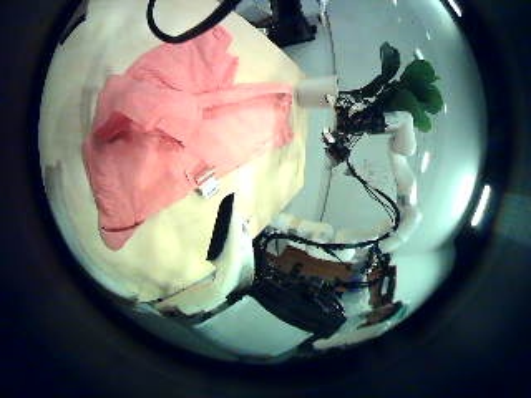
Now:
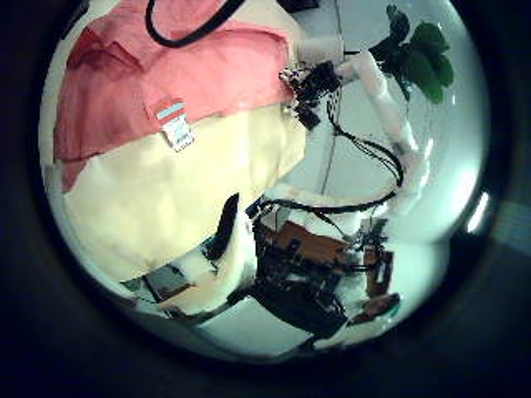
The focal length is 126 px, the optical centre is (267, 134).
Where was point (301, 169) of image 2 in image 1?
[300, 196]
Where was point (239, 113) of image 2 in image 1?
[251, 161]
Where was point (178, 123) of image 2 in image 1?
[210, 181]
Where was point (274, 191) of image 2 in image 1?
[278, 222]
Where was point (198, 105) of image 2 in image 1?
[223, 163]
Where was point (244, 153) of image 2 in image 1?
[254, 192]
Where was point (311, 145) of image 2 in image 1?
[310, 173]
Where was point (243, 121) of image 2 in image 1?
[254, 167]
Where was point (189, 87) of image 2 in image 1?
[216, 149]
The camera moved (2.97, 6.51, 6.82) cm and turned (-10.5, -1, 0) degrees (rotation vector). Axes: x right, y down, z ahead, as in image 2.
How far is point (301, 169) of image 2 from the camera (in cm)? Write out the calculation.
Same point in image 1: (300, 196)
Lens distortion: too large to triangulate
Estimated depth ~ 141.5 cm
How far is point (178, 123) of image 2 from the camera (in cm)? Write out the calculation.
Same point in image 1: (210, 181)
Lens distortion: too large to triangulate
Estimated depth ~ 16.2 cm
